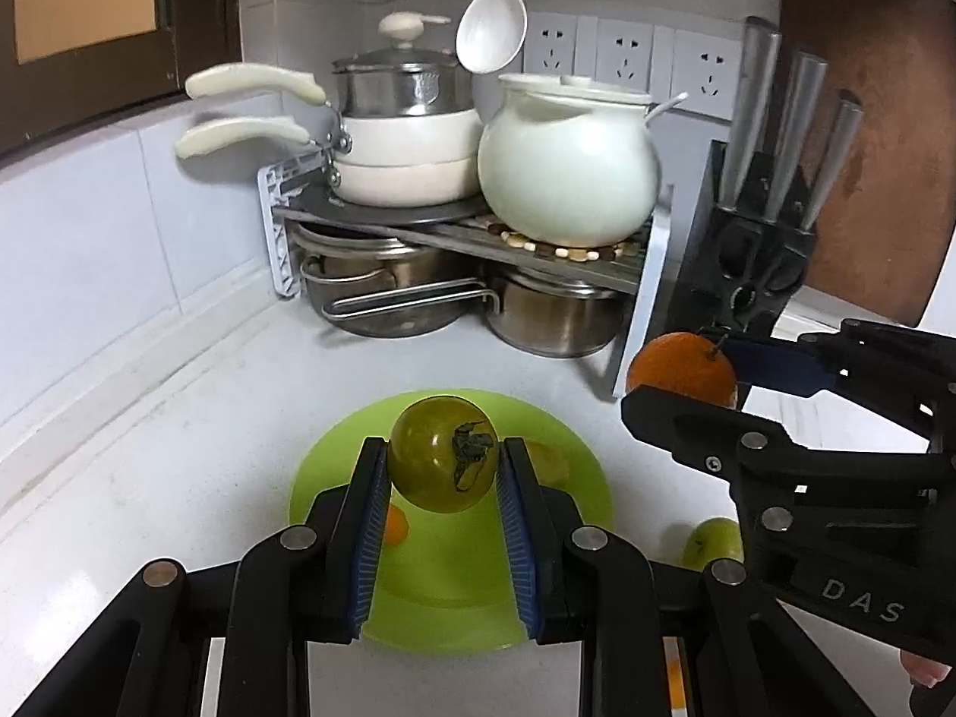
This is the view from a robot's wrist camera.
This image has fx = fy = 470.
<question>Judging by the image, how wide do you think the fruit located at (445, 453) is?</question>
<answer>Roughly 2.6 cm.</answer>
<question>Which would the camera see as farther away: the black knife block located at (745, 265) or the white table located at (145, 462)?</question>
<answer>The white table.</answer>
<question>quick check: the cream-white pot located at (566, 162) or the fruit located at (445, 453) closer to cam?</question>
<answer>The fruit.</answer>
